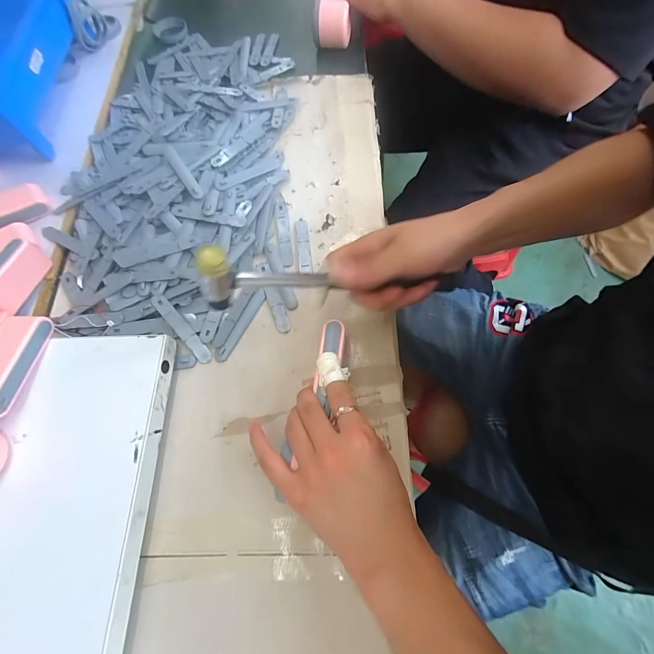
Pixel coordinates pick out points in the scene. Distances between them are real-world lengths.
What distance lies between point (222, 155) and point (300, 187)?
112 mm

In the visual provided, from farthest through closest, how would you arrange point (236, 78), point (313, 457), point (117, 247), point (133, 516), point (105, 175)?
point (236, 78), point (105, 175), point (117, 247), point (133, 516), point (313, 457)

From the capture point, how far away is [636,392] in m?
0.248

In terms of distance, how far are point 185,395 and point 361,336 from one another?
0.655 feet

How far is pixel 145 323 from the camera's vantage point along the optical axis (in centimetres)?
36.0

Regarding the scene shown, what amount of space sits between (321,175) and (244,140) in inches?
4.70

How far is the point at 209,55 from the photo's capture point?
1.762 feet

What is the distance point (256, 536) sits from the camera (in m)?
0.290

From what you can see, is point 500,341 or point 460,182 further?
point 460,182

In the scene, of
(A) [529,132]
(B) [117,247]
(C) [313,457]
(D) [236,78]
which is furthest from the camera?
(A) [529,132]

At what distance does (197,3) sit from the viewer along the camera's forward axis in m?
0.643

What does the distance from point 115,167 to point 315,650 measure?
2.367 ft

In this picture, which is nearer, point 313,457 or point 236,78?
point 313,457

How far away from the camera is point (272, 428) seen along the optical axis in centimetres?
32.2

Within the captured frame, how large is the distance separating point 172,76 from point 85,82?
0.174m

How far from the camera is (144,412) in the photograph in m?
0.302

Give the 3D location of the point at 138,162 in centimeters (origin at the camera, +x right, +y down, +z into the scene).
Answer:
(-25.3, -22.1, 42.4)

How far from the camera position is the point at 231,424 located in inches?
12.85

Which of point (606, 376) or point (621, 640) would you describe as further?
point (621, 640)

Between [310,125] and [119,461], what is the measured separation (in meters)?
0.486

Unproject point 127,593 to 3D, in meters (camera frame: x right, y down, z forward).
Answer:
(-0.163, 0.217, 0.259)

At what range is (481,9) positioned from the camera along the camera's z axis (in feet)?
1.444

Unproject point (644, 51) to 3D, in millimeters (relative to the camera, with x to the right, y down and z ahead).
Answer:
(402, -349, 401)
